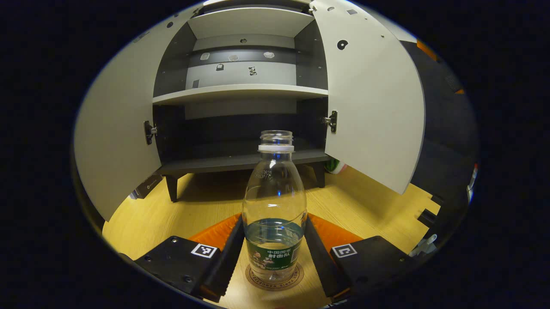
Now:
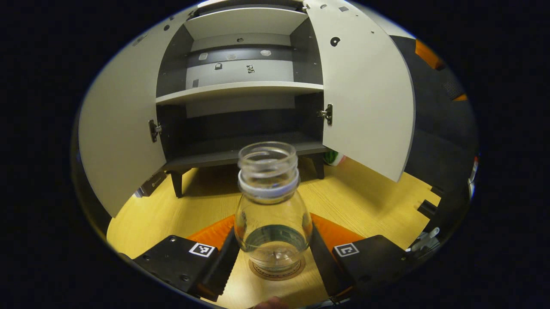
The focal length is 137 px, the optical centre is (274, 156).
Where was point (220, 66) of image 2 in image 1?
[221, 67]
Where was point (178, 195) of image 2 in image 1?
[173, 200]
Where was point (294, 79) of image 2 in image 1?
[297, 83]
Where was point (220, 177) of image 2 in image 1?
[215, 184]
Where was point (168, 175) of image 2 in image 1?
[163, 178]
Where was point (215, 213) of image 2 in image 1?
[210, 221]
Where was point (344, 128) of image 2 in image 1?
[347, 136]
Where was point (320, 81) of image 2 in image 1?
[325, 86]
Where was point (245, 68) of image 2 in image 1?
[247, 69]
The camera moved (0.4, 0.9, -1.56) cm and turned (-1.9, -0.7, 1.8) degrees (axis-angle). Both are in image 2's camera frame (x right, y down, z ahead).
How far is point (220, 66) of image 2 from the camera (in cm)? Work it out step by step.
Same point in image 1: (221, 67)
Lens distortion: too large to triangulate
Depth by eye ≈ 43.4 cm
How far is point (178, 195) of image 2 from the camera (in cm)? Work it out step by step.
Same point in image 1: (173, 200)
Lens distortion: too large to triangulate
Depth by eye ≈ 31.8 cm
